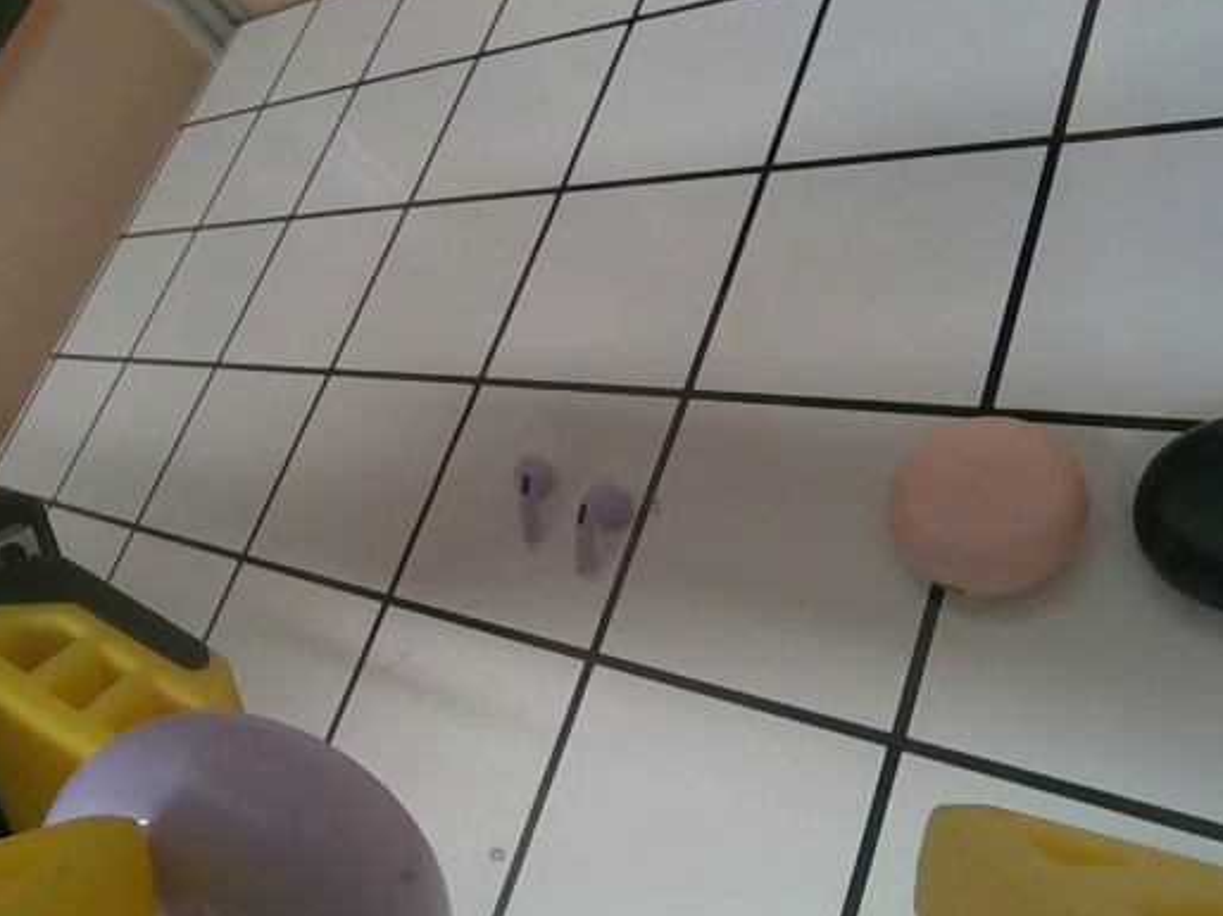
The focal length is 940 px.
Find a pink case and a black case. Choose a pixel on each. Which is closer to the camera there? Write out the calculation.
Pink case: pixel (988, 507), depth ≈ 24.2 cm
Black case: pixel (1209, 512), depth ≈ 21.5 cm
Compare the depths: 21.5 < 24.2
Closer: black case
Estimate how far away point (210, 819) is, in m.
0.093
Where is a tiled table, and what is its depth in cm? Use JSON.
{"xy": [824, 220], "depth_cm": 33.6}
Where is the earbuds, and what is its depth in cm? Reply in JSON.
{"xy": [536, 498], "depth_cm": 35.0}
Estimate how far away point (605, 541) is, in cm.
33.0
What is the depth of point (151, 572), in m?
0.476
